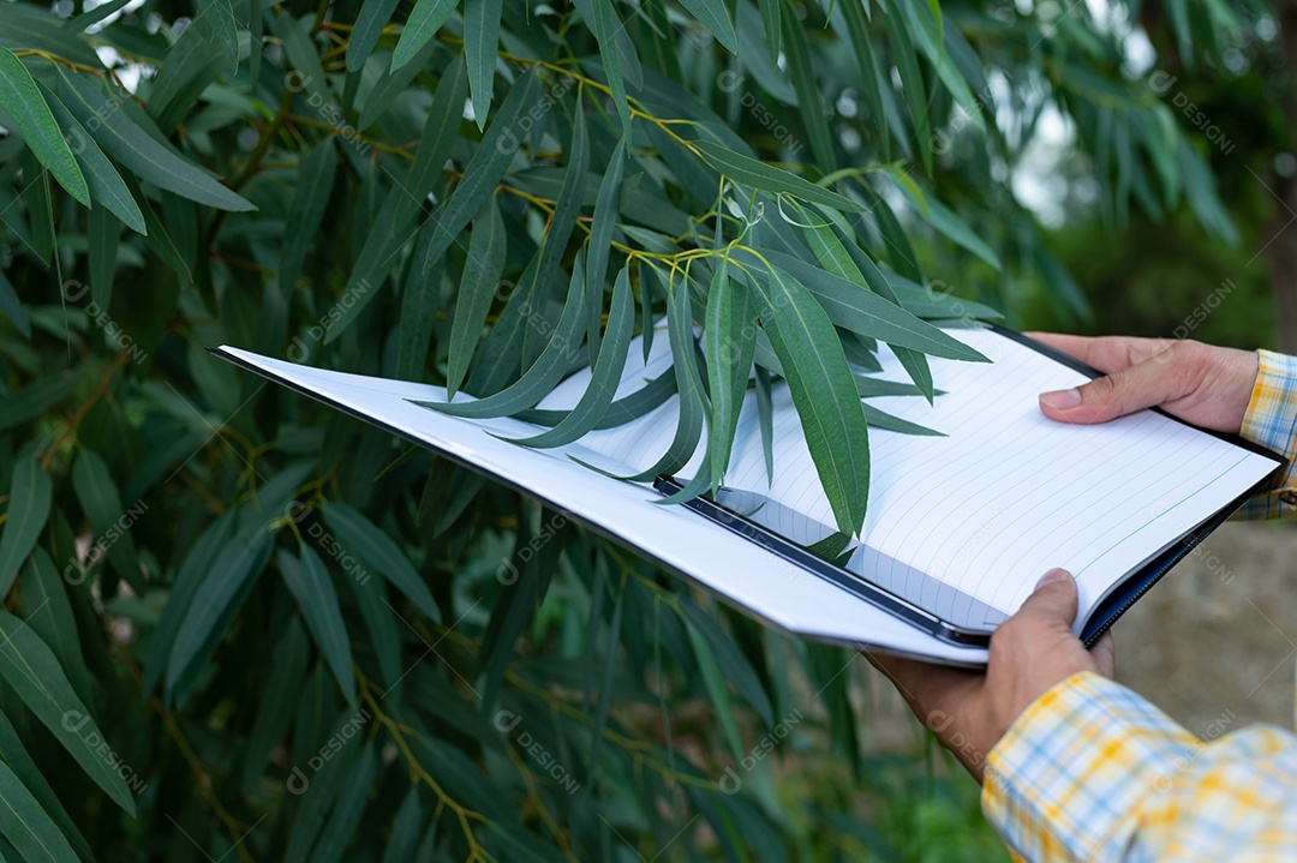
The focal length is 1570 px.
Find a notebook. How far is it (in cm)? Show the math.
Location: (914, 515)
Edge pixels: (214, 352), (1226, 515)
Span in pixels = sqrt((1226 - 214)^2 + (515 - 352)^2) = 1025 px
True span ≈ 37.0 cm
Depth = focal length * true span / span in pixels = 1570 * 37.0 / 1025 = 56.7 cm
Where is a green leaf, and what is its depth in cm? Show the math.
Location: (820, 393)
Edge pixels: (776, 269), (859, 527)
Span in pixels = sqrt((859 - 776)^2 + (527 - 269)^2) = 271 px
True span ≈ 9.5 cm
Depth = focal length * true span / span in pixels = 1570 * 9.5 / 271 = 55.0 cm
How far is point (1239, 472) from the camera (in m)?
0.605
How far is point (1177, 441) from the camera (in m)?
0.622
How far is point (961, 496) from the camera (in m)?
0.570
